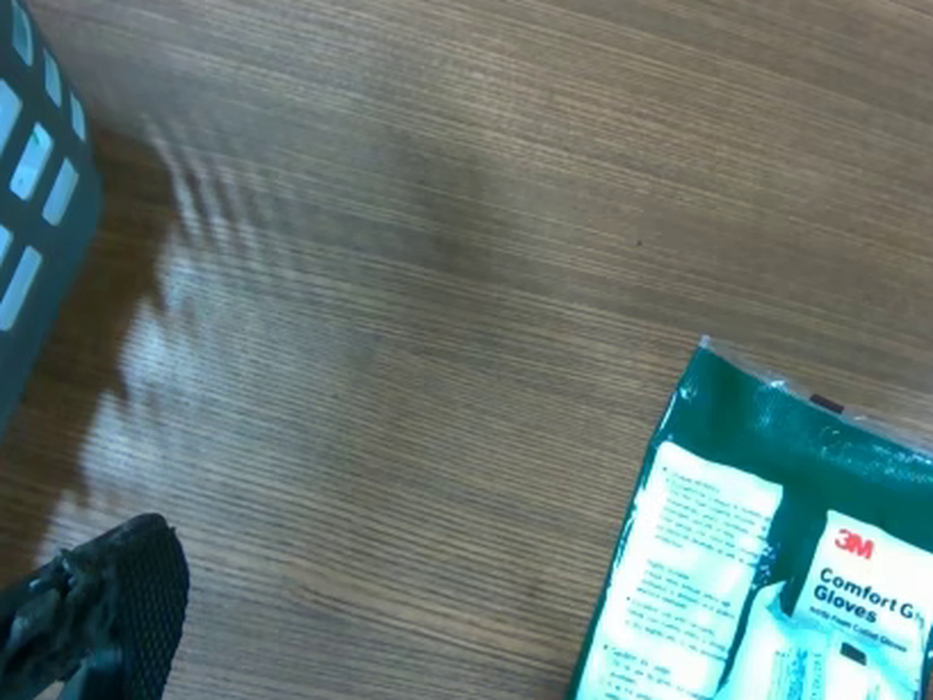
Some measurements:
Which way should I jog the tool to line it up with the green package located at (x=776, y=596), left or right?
right
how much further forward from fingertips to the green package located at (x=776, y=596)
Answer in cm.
13.1 cm
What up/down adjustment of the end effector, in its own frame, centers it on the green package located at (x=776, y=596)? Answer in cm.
15.5 cm down
